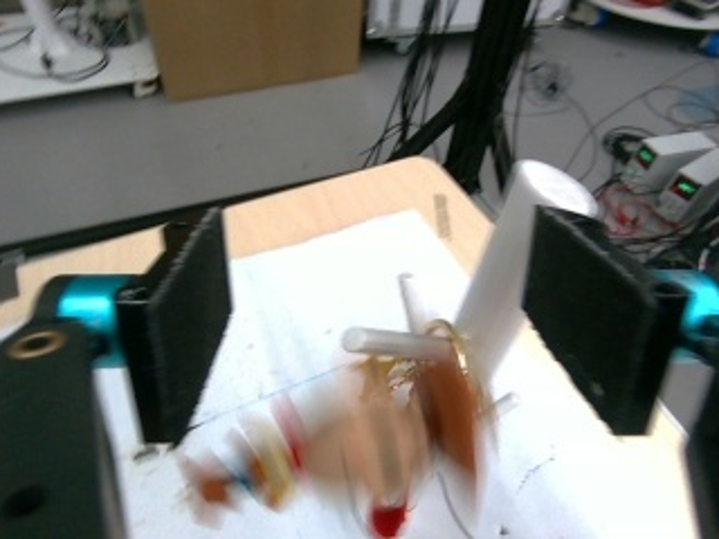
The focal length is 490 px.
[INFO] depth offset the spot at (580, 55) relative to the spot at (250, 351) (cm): 183
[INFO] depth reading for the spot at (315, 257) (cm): 43
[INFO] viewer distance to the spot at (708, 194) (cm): 137
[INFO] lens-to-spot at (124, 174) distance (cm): 146
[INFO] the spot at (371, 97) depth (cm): 182
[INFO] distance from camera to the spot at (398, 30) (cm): 196
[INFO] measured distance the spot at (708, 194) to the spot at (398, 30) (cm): 125
